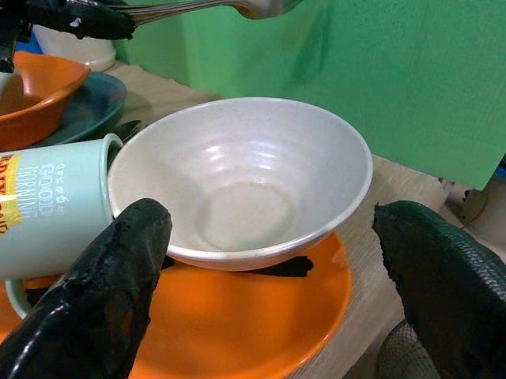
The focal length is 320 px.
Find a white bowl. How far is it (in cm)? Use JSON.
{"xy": [238, 185], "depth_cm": 23.5}
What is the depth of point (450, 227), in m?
0.078
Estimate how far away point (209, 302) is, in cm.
18.4
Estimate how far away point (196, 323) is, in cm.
17.5
